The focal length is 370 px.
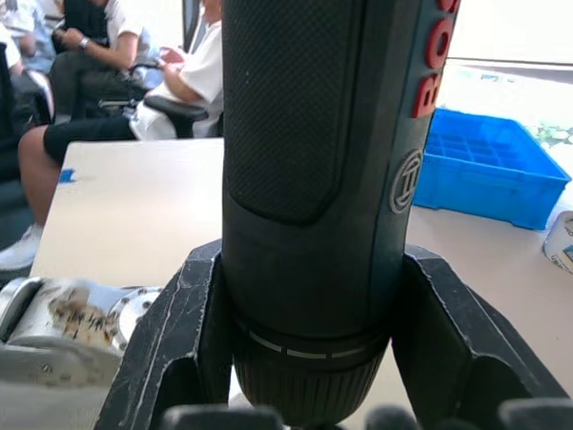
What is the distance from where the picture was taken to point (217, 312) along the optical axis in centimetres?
6.9

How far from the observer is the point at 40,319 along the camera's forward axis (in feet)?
0.65

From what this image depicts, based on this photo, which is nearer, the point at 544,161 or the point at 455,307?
the point at 455,307

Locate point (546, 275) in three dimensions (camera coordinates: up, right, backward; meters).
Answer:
(-0.064, 0.276, -0.400)

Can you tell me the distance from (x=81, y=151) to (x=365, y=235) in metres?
0.61

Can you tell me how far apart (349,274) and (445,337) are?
0.061 feet

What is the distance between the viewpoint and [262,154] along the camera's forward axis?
5.9 cm

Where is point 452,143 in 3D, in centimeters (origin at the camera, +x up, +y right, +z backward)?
(12.4, 28.6, -64.7)

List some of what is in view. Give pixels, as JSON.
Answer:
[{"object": "table", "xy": [152, 205]}]

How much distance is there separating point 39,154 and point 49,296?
45.91 inches

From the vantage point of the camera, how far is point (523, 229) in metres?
0.48

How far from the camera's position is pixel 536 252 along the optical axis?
0.44 m

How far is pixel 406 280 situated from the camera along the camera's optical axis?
77 mm

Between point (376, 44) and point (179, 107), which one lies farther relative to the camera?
point (179, 107)

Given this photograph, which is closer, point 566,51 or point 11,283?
point 11,283

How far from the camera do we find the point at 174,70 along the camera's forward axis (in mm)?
1152

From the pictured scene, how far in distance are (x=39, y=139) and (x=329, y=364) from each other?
53.28 inches

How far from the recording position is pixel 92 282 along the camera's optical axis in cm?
22.1
